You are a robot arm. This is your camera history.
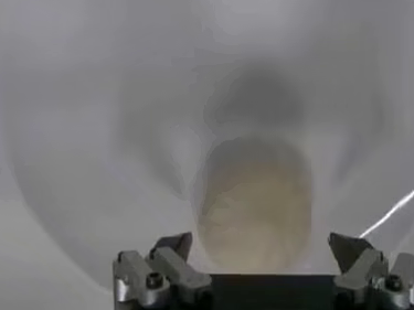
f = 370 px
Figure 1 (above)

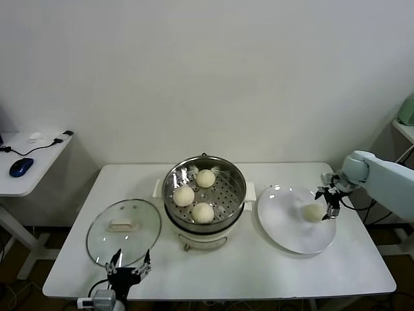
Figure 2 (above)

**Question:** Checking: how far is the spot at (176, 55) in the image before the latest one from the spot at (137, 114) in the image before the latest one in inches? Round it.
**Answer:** 2 in

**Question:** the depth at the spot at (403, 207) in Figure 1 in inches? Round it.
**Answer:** 11 in

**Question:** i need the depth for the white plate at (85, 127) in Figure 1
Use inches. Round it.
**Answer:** 11 in

